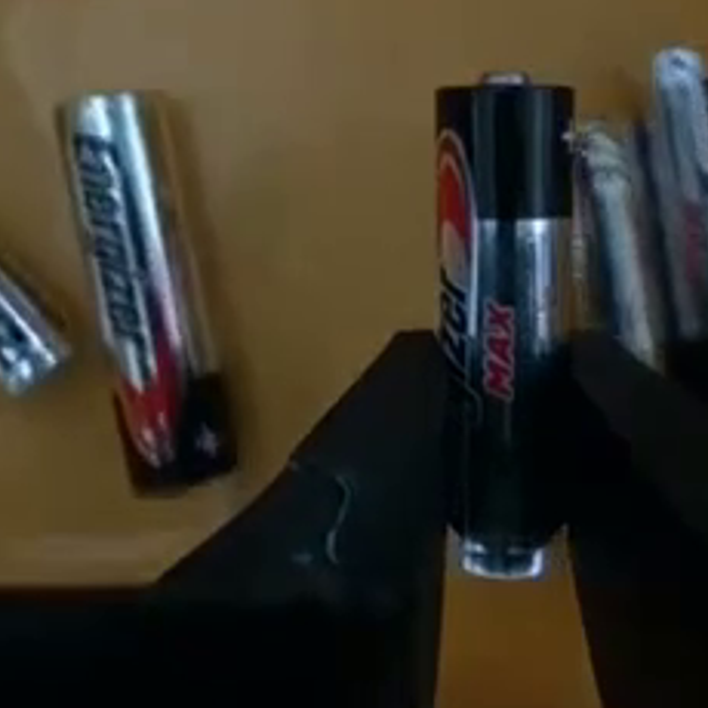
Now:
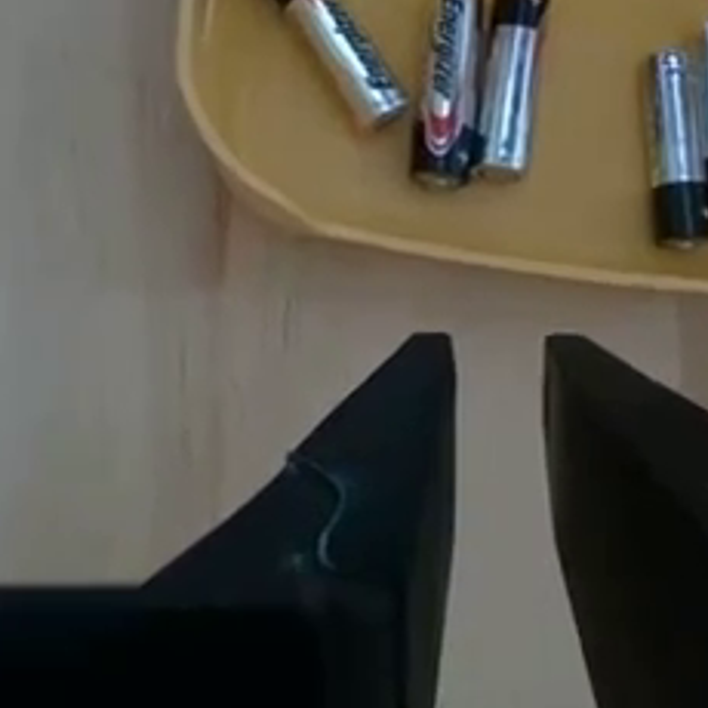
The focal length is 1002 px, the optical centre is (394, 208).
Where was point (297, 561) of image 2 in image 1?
on the gripper
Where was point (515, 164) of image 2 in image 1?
hidden
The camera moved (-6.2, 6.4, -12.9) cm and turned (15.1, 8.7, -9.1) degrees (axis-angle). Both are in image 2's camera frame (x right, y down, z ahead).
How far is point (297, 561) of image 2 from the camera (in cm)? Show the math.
In image 1: it moves with the camera, so can't triangulate
Estimated depth ~ 6.0 cm
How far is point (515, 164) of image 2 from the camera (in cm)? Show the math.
In image 1: hidden, so can't triangulate
Estimated depth ~ 23.6 cm
